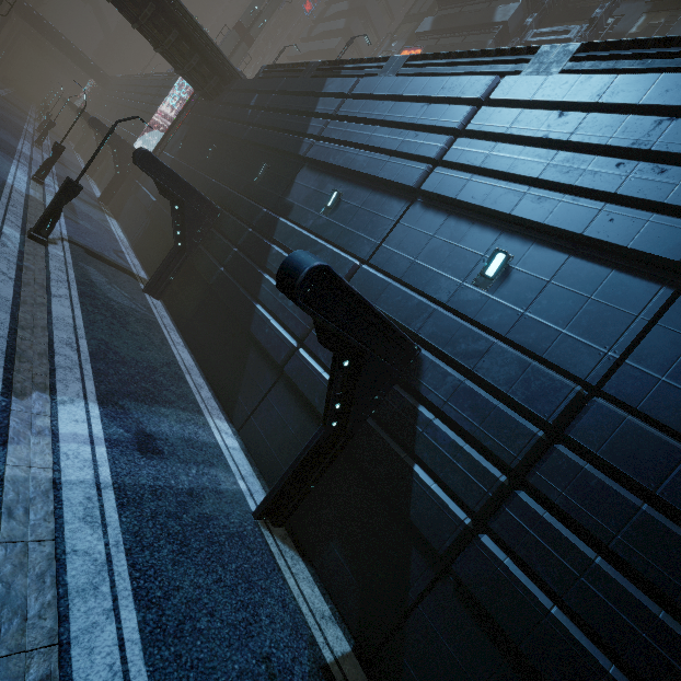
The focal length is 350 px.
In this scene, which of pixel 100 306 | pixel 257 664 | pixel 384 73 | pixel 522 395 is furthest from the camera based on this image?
pixel 384 73

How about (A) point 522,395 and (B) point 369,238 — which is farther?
(B) point 369,238

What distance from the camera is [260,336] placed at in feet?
35.0

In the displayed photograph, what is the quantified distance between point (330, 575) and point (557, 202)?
8.66 metres

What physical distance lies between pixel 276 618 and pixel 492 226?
338 inches

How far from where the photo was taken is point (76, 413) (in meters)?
6.60

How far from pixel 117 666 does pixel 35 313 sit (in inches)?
316

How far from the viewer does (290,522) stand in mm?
7860

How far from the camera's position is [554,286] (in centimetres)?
656

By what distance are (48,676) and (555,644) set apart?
588 centimetres

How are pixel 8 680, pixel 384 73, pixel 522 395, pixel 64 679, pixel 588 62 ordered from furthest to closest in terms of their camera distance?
pixel 384 73 → pixel 588 62 → pixel 522 395 → pixel 64 679 → pixel 8 680

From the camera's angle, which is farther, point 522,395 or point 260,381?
point 260,381

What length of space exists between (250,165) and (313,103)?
388 centimetres

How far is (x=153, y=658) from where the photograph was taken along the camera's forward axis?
405 centimetres

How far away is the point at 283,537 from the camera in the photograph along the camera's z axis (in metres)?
7.41

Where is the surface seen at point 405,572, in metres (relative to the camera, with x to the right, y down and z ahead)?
(1.15, 4.11, 6.15)

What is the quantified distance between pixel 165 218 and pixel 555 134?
18.5 meters

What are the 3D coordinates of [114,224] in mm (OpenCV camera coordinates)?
(-15024, -7655, 23455)

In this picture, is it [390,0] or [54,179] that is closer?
[54,179]

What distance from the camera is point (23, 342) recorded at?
733cm

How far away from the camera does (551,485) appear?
208 inches

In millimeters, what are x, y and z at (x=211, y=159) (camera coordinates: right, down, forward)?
(-7008, -9846, 19234)

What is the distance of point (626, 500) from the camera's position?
4746 mm
